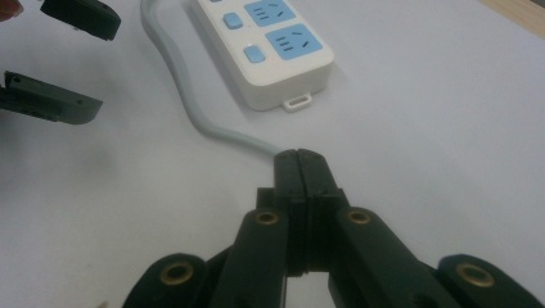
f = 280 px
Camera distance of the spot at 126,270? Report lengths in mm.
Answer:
156
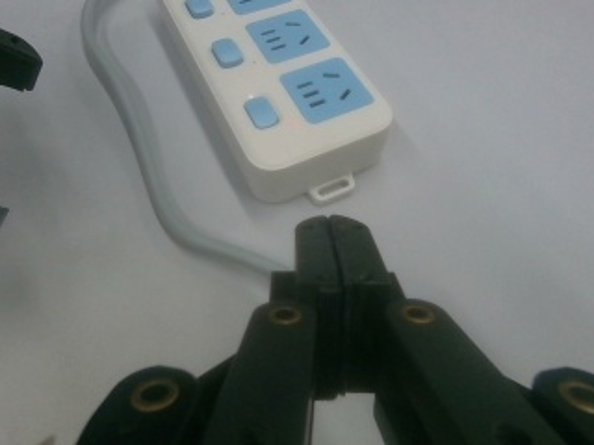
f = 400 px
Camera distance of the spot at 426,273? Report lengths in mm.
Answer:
180
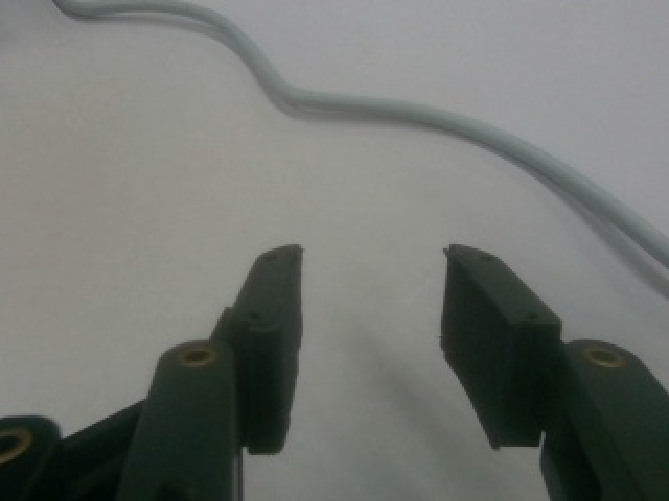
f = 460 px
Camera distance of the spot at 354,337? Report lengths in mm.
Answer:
148
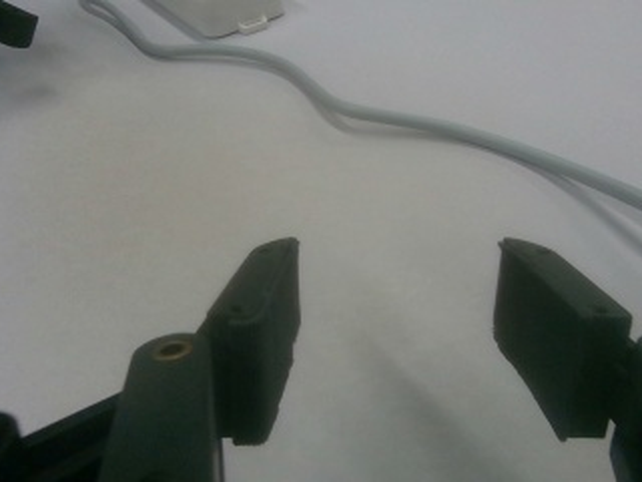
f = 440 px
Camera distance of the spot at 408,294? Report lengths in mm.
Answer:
165
